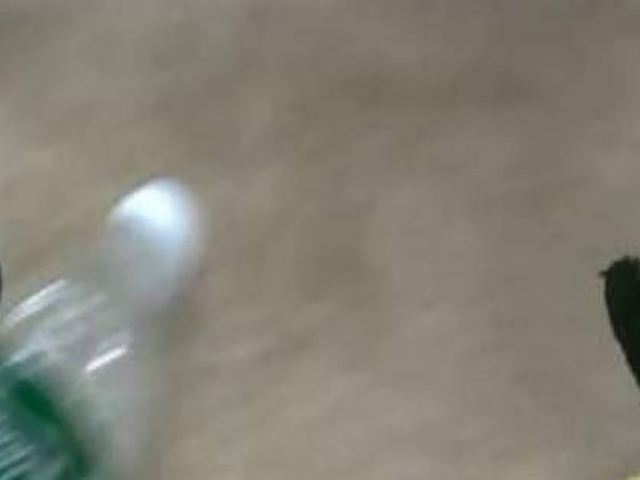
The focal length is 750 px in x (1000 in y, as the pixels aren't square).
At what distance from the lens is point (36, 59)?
388 millimetres

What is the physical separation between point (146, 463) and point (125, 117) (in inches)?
6.27

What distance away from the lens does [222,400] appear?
311mm

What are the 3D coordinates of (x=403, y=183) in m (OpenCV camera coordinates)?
(0.046, -0.023, 0.432)

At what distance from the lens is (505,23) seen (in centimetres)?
55.8

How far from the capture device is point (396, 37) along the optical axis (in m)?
0.51

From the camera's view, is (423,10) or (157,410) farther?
(423,10)

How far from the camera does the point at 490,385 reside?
0.37m

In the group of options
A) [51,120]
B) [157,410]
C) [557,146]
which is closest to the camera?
[157,410]

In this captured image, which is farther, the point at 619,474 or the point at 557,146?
the point at 557,146

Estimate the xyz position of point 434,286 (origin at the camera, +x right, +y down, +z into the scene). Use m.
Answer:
(0.058, 0.019, 0.395)

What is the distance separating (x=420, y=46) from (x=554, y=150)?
0.10 meters

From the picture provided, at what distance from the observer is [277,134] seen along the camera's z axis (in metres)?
0.42

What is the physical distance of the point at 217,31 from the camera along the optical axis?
1.478 feet

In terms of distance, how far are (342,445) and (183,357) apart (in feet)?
0.24

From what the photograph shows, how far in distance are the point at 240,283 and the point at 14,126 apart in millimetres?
127

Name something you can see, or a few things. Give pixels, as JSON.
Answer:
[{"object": "green label", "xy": [20, 465]}]

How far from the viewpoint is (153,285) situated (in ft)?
1.03
